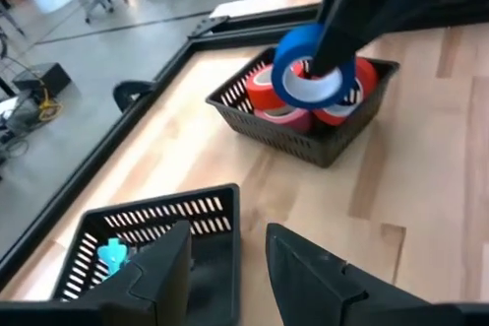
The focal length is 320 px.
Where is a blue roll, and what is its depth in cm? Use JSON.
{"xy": [307, 94], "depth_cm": 25.4}
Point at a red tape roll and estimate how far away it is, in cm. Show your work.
Location: (333, 114)
Edges: (326, 122), (372, 65)
Span in the image = √((372 − 326)² + (122 − 65)²) = 73 px
Real span ≈ 6.7 cm
Depth = focal length × real span / span in the image = 320 × 6.7 / 73 = 29.4 cm
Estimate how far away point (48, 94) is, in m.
2.877
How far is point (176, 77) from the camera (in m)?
0.533
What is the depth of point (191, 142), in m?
0.403
